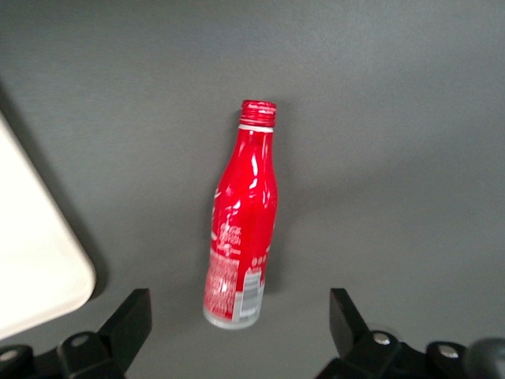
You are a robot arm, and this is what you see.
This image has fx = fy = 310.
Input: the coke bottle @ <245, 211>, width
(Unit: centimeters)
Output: 4.8 cm
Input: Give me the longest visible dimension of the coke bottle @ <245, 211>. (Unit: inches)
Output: 7.0 in
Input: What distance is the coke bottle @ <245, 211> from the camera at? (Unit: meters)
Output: 0.220 m
